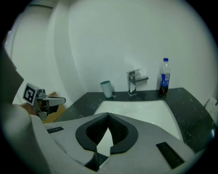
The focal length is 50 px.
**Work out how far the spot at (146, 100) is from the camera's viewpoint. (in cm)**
29.3 cm

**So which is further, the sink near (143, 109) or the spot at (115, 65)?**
The spot at (115, 65)

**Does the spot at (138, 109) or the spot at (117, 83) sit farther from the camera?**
The spot at (117, 83)

